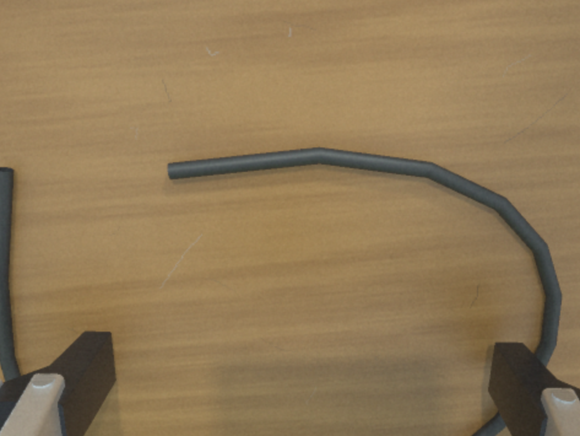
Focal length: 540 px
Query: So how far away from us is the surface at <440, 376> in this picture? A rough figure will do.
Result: I'd estimate 15 cm.
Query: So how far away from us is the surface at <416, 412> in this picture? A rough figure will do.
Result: I'd estimate 15 cm.
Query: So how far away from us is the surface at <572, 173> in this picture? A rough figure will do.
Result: I'd estimate 13 cm.
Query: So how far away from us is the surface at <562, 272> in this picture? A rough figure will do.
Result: I'd estimate 14 cm.
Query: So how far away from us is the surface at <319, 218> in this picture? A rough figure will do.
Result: I'd estimate 13 cm.
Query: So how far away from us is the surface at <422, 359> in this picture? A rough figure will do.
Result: I'd estimate 15 cm.
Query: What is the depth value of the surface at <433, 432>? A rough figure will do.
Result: Roughly 16 cm.
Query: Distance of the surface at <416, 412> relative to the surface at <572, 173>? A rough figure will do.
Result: 8 cm or so.
